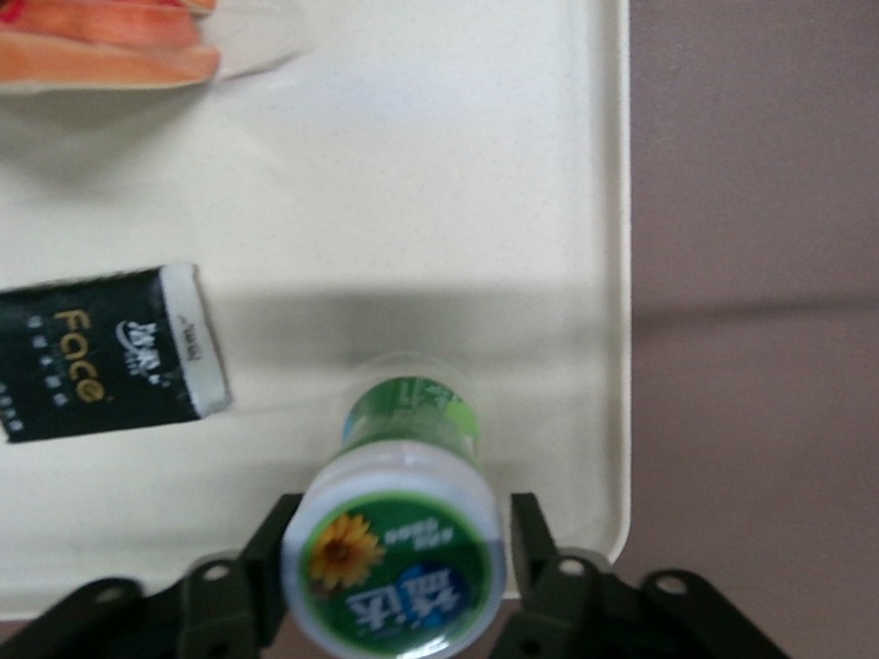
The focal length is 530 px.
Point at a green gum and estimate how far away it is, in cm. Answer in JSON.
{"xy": [396, 563], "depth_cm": 12.1}
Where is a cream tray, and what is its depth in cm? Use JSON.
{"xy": [453, 206], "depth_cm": 18.5}
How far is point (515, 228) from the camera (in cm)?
18.6
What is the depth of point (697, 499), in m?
0.21
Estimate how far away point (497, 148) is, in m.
0.18
